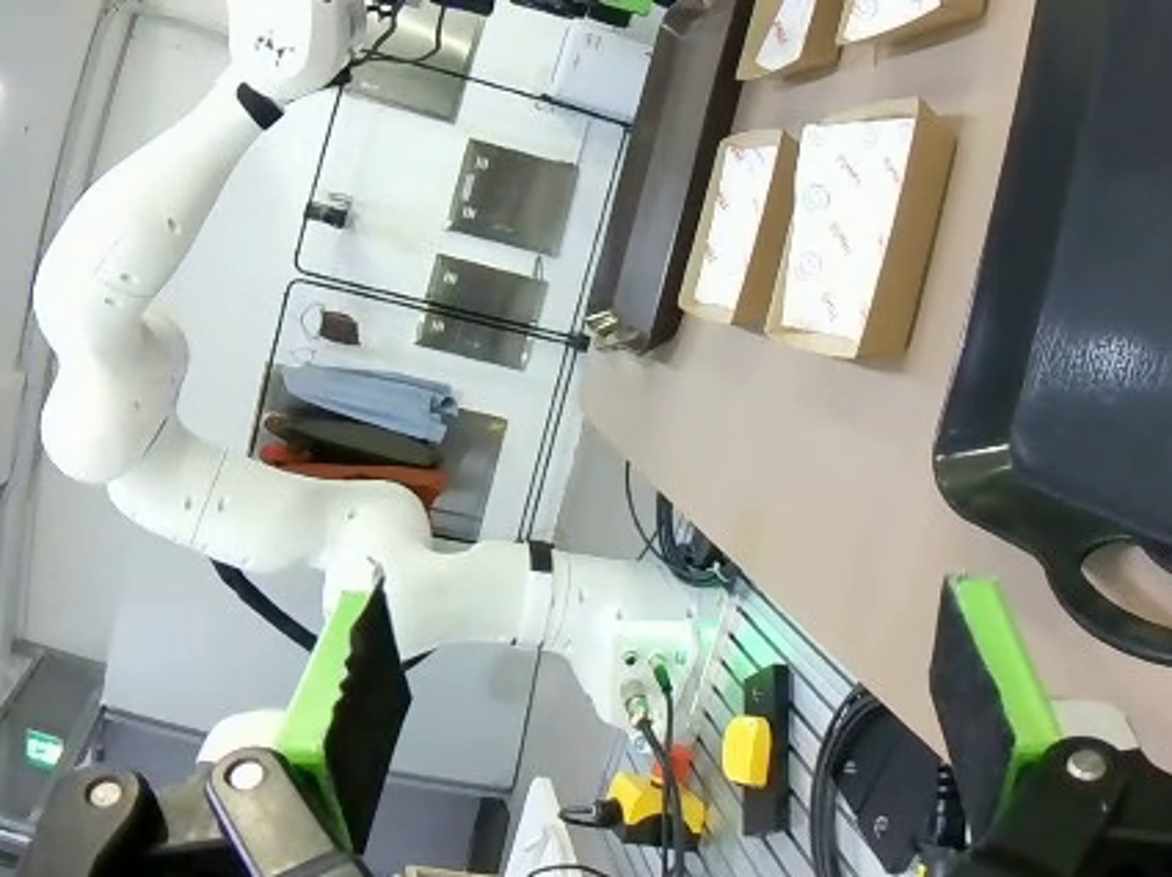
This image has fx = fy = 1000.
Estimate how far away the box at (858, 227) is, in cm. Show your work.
Real size ≈ 14.7 cm
Opposite edges: (829, 355), (887, 102)
Size in pixels = √((887 − 829)² + (355 − 102)²) = 260 px
Distance = focal length × real size / size in pixels = 1000 × 14.7 / 260 = 56.5 cm
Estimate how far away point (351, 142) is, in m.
3.97
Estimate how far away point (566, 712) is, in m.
3.78
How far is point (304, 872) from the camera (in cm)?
7.5
